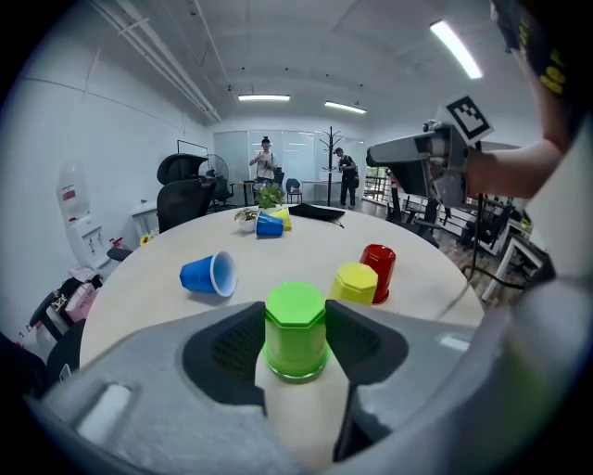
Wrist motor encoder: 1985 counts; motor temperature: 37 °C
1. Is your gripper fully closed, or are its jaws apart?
Jaws apart, partly open
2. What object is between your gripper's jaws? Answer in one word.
Cup
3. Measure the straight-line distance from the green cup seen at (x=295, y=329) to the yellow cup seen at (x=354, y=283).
Around 8.1 cm.
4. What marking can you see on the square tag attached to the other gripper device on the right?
It has a black-and-white blocky square pattern, like a fiducial marker.
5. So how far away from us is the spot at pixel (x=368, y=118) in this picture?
Around 387.5 cm.
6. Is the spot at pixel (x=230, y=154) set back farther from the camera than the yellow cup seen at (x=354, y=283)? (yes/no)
Yes.
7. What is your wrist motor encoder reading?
1985 counts
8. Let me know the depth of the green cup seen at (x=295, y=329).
Around 8.2 cm.
